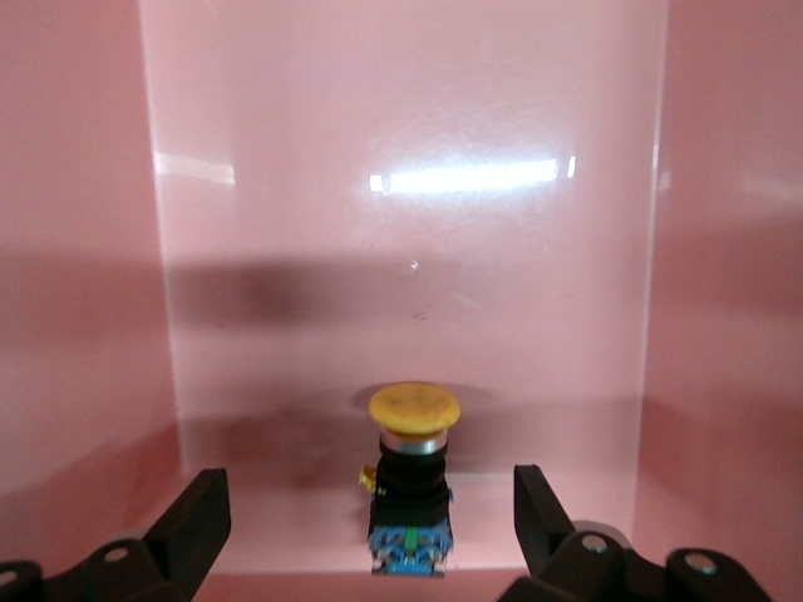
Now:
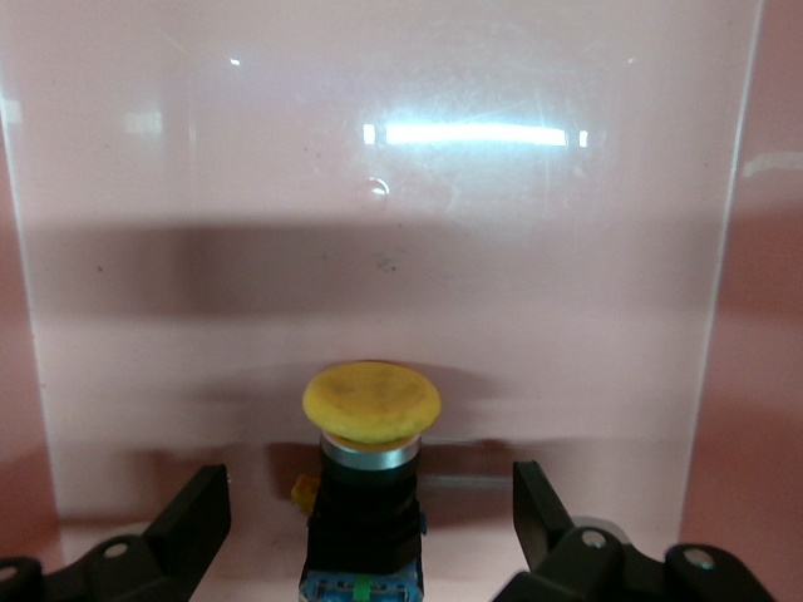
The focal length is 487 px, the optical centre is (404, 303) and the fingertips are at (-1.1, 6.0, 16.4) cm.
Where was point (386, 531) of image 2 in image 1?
[426, 498]
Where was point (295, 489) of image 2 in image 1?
[361, 473]
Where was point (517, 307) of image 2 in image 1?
[508, 332]
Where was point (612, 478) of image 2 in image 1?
[584, 463]
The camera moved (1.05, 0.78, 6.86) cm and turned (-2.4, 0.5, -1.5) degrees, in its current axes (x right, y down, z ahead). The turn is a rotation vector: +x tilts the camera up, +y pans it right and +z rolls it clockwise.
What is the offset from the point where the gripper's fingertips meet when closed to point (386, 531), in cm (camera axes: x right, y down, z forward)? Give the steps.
Same point in image 1: (426, 498)
Lens distortion: small
With the camera's turn undone = (426, 498) rotated by (2.4, -0.5, 1.5) degrees = (417, 475)
Shift in y = 475 − 531 = -56 px
Pixels from centre = 475 − 303 = 172 px
Depth = (focal length × move down − pixels from centre × move ahead) ÷ shift = (487 × 0.78 − 172 × 6.86) ÷ (-56) = (379.86 − 1179.92) ÷ (-56) = -800.06 ÷ (-56) = 14.3 cm
Right of the camera = (x − centre x) × depth ÷ focal length = (386 − 404) × 14.3 ÷ 487 = -0.5 cm
Down from the camera = (y − centre y) × depth ÷ focal length = (531 − 303) × 14.3 ÷ 487 = 6.7 cm
Offset = (right, down, depth) − fingertips = (-0.5, 6.7, 14.3) − (-1.1, 6.0, 16.4) = (0.6, 0.7, -2.1) cm
Would the fingertips close on that exact spot? yes
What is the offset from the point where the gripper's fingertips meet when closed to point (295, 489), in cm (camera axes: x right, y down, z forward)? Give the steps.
Same point in image 1: (361, 473)
Lens distortion: small
With the camera's turn undone = (361, 473) rotated by (2.4, -0.5, 1.5) degrees = (353, 449)
Shift in x = 353 − 295 = 58 px
Pixels from centre = 353 − 404 = -51 px
Depth = (focal length × move right − pixels from centre × move ahead) ÷ shift = (487 × 1.05 − (-51) × 6.86) ÷ 58 = (511.35 − (-349.86)) ÷ 58 = 861.21 ÷ 58 = 14.8 cm
Right of the camera = (x − centre x) × depth ÷ focal length = (295 − 404) × 14.8 ÷ 487 = -3.3 cm
Down from the camera = (y − centre y) × depth ÷ focal length = (489 − 303) × 14.8 ÷ 487 = 5.7 cm
Offset = (right, down, depth) − fingertips = (-3.3, 5.7, 14.8) − (-1.1, 6.0, 16.4) = (-2.2, -0.3, -1.6) cm
Would the fingertips close on that exact spot? maybe
